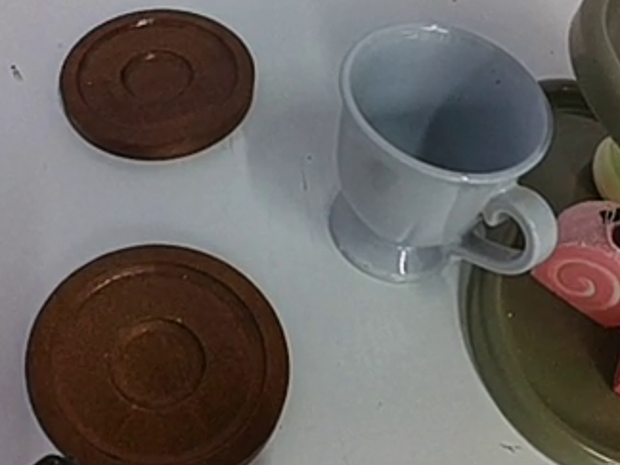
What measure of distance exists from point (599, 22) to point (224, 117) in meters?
0.196

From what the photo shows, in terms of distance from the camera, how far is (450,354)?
0.947 ft

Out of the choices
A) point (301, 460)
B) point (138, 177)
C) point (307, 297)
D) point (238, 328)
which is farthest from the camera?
point (138, 177)

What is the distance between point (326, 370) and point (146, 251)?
0.311 ft

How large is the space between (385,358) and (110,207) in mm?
149

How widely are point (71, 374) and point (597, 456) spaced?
22.5 centimetres

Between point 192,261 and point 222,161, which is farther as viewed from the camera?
point 222,161

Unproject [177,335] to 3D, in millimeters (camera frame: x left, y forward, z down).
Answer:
(56, 270, 44)

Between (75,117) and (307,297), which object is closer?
(307,297)

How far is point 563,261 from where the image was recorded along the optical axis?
11.47 inches

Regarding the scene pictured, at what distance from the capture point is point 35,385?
9.59 inches

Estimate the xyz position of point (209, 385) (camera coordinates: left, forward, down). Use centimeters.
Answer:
(4.1, 26.0, 6.3)

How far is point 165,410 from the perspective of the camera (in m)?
0.252

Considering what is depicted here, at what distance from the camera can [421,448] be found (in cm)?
26.3

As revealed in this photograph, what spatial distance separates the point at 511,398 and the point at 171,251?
0.537ft

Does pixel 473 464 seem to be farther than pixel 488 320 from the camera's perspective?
No

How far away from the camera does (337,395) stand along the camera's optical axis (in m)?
0.273

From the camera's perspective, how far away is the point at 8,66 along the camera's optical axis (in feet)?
1.150

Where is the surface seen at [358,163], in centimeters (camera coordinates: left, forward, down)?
(-1.9, 25.0, -2.7)

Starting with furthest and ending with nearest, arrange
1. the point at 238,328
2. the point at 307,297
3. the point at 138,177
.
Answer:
the point at 138,177
the point at 307,297
the point at 238,328

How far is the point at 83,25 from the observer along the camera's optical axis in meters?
0.376

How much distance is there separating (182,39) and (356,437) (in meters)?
0.242

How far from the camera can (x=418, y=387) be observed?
279mm
